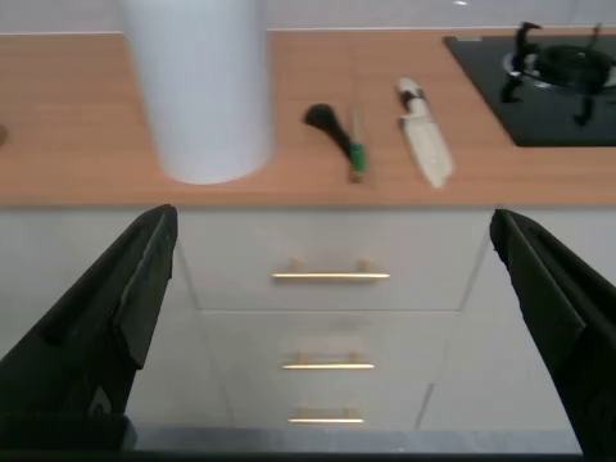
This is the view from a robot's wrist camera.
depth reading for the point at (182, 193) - 46.4 cm
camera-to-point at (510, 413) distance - 89.1 cm
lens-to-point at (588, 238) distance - 51.4 cm
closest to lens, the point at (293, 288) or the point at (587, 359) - the point at (587, 359)
